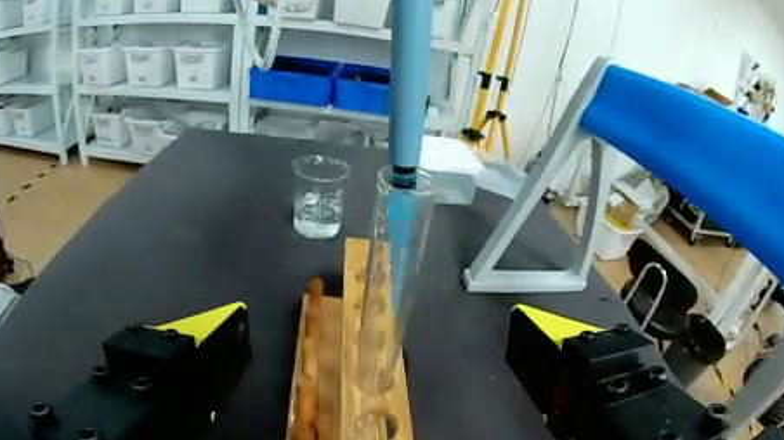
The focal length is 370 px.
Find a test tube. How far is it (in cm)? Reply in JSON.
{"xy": [403, 210], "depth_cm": 12.2}
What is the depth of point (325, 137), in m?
2.145
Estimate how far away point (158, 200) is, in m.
0.436
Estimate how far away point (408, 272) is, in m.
0.134
